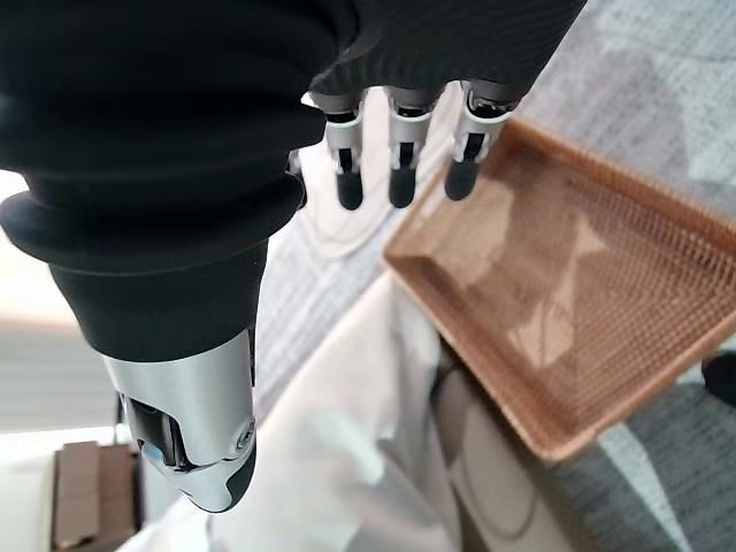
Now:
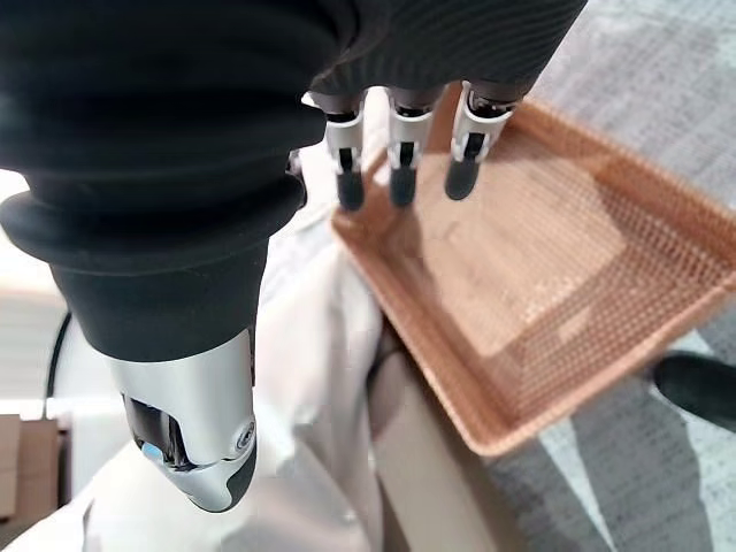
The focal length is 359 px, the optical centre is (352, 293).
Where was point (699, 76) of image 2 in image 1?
[721, 89]
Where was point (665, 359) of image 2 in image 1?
[714, 359]
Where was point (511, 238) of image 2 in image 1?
[553, 257]
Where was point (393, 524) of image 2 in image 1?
[469, 525]
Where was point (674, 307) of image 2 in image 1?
[715, 314]
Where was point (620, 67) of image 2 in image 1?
[643, 85]
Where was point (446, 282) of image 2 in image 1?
[494, 300]
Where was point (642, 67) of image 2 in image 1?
[664, 84]
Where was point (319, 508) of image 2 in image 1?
[405, 511]
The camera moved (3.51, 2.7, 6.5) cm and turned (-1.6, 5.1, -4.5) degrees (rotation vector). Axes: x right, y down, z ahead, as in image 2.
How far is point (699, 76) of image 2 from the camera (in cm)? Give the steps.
Same point in image 1: (721, 89)
Lens distortion: too large to triangulate
Estimated depth ≈ 48.1 cm
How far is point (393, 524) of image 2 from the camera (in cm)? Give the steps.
Same point in image 1: (469, 525)
Lens distortion: small
With the camera's turn undone = (469, 525) rotated by (1.6, -5.1, 4.5) degrees = (416, 513)
Parallax in x = 416 - 393 = 23 px
Pixels from centre = 416 - 352 = 64 px
Depth = (focal length * move right - pixels from centre * move ahead) / parallax = (359 * 3.51 - 64 * 6.5) / 23 = (1260.09 - 416) / 23 = 844.09 / 23 = 36.7 cm
